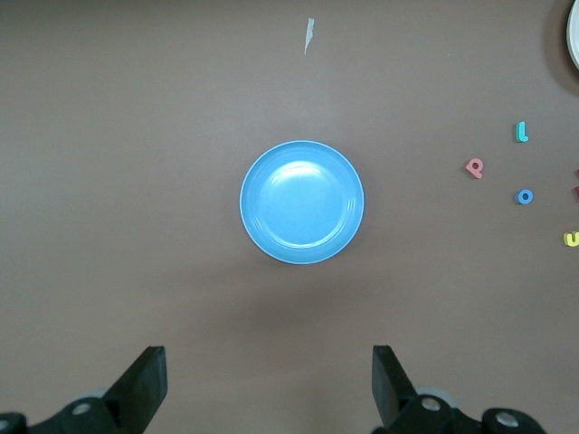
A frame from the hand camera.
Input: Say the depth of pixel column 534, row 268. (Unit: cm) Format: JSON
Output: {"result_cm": 60.9}
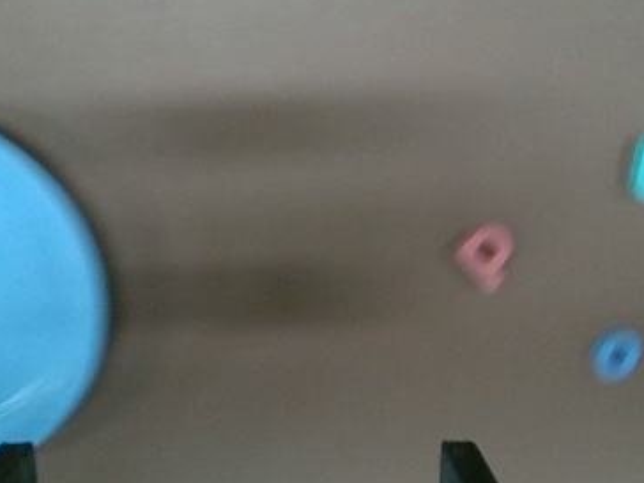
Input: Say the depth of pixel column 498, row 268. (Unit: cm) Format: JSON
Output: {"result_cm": 37.9}
